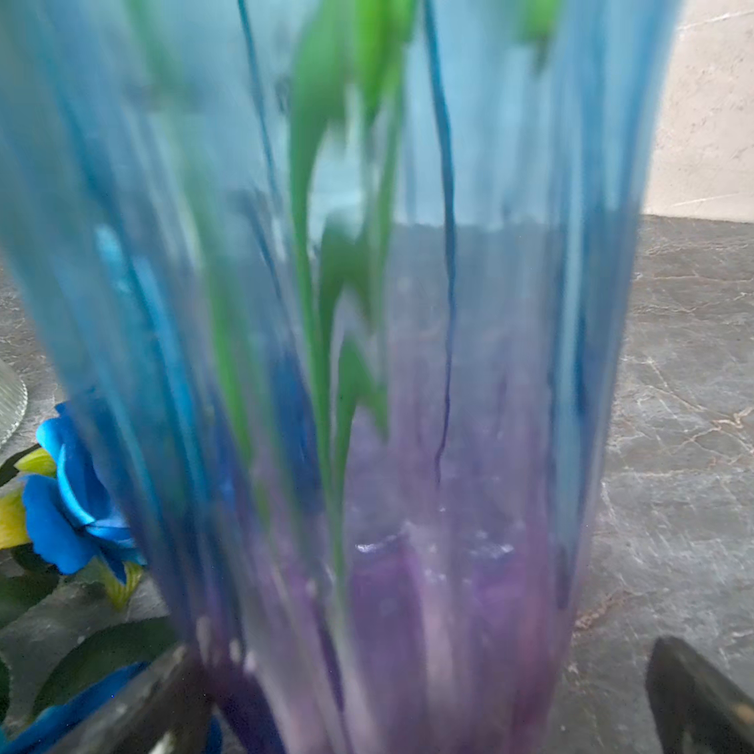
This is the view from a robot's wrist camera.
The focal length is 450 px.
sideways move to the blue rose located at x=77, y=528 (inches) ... left: 4.7
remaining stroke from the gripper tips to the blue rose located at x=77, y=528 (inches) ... 2.0
